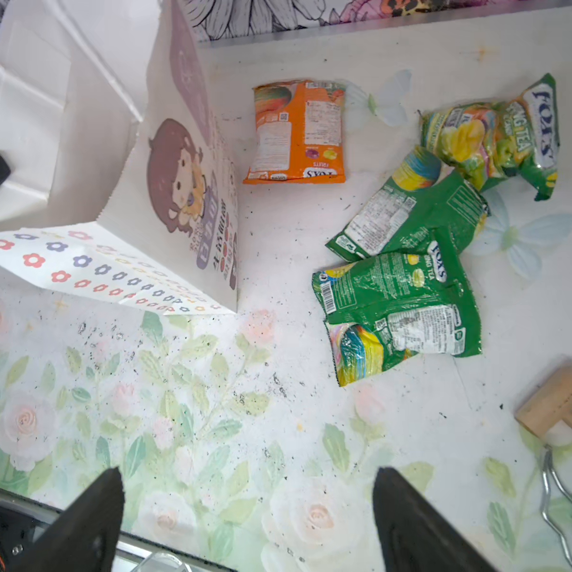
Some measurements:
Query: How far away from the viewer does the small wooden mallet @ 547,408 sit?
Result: The depth is 31.9 centimetres.
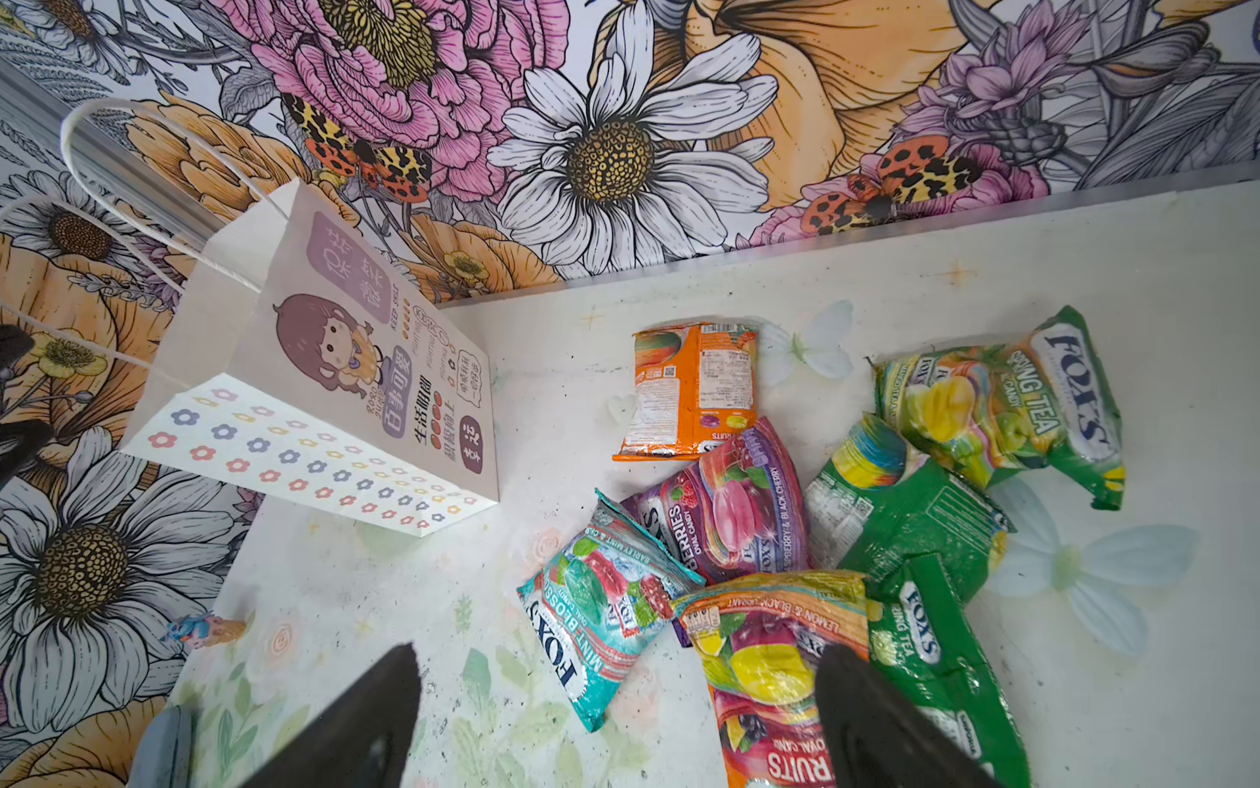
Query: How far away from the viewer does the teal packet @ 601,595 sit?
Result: The depth is 35.7 centimetres.
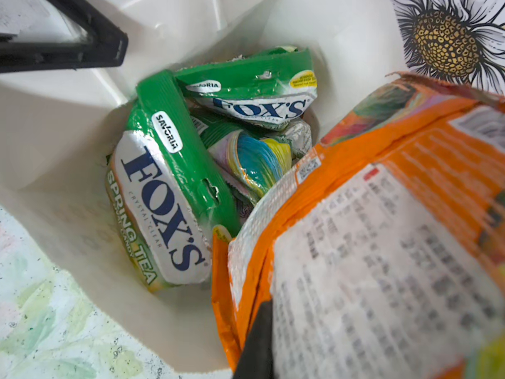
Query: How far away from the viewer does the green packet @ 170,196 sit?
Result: The depth is 17.6 centimetres.
